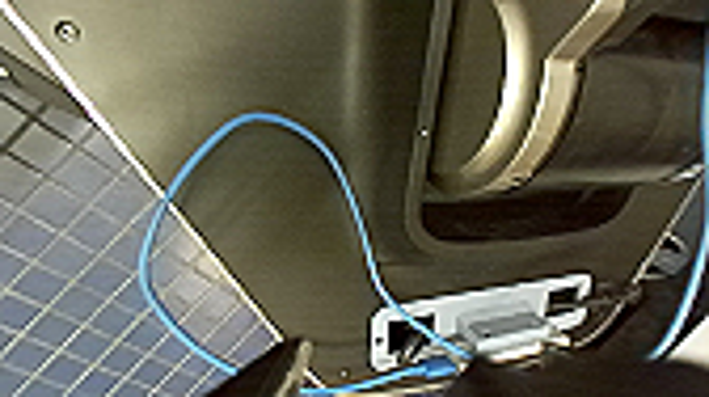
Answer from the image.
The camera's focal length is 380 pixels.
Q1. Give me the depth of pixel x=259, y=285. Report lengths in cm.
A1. Around 23.7 centimeters

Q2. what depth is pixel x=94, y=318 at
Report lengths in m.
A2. Around 0.551 meters

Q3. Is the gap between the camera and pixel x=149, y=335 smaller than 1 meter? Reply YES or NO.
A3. YES

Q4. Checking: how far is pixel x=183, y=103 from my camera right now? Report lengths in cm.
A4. Around 19.8 centimeters

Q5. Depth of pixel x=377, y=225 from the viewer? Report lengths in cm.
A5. Around 25.2 centimeters

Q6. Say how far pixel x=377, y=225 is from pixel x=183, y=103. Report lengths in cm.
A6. Around 13.6 centimeters

